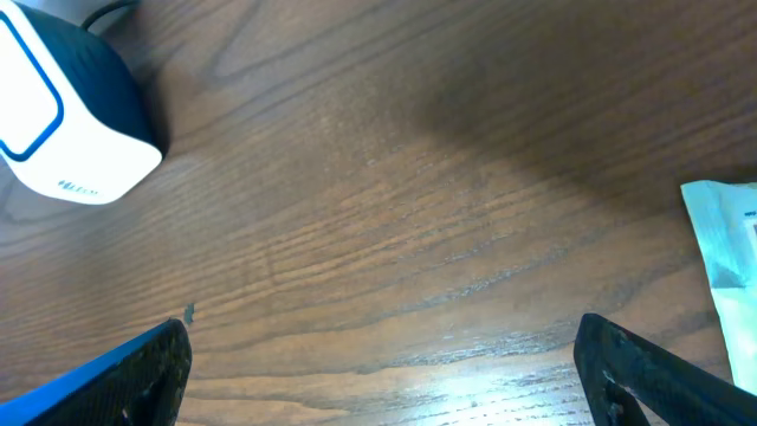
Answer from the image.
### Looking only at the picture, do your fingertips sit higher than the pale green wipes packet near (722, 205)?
no

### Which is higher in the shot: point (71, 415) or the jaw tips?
the jaw tips

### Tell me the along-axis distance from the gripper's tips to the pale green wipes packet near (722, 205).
around 2.5 in

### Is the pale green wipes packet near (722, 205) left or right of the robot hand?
right

